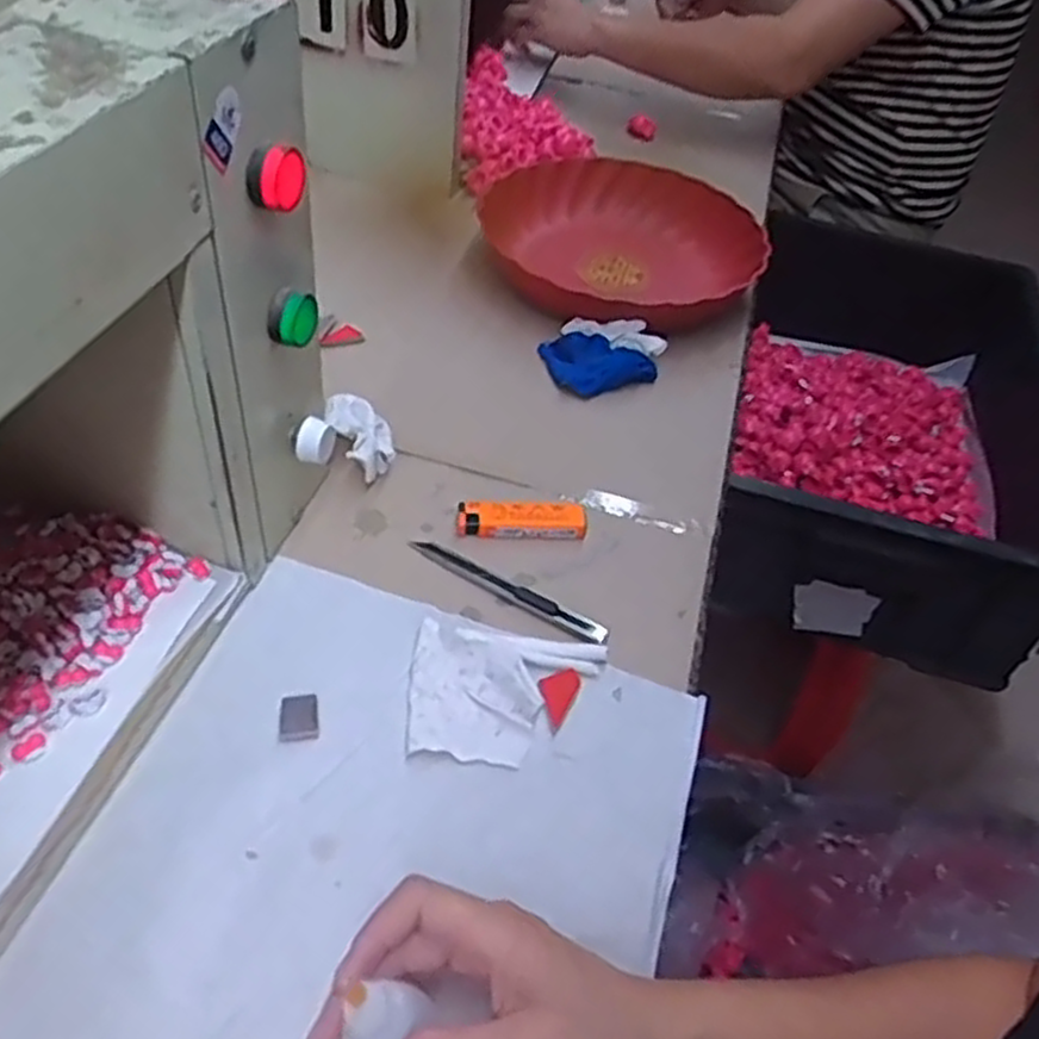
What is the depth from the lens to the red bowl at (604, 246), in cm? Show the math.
Edge pixels: (476, 211), (769, 255)
True size parallel to the image plane ≈ 25.6 cm
Size in pixels = √((769 - 476)² + (255 - 211)²) = 296 px
Focal length ≈ 900 px
Distance from the camera = focal length · true size / size in pixels = 900 · 25.6 / 296 = 77.8 cm
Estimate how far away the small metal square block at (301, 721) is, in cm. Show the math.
Edge pixels: (299, 695), (299, 741)
True size parallel to the image plane ≈ 2.4 cm
Size in pixels = 741 - 695 = 46 px
Distance from the camera = focal length · true size / size in pixels = 900 · 2.4 / 46 = 47.0 cm
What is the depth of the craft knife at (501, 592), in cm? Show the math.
Edge pixels: (410, 541), (607, 640)
True size parallel to the image plane ≈ 13.0 cm
Size in pixels = √((607 - 410)² + (640 - 541)²) = 220 px
Distance from the camera = focal length · true size / size in pixels = 900 · 13.0 / 220 = 53.2 cm
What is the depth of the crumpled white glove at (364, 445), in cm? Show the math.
Edge pixels: (331, 396), (386, 473)
True size parallel to the image plane ≈ 6.1 cm
Size in pixels = √((386 - 331)² + (473 - 396)²) = 95 px
Distance from the camera = focal length · true size / size in pixels = 900 · 6.1 / 95 = 57.8 cm
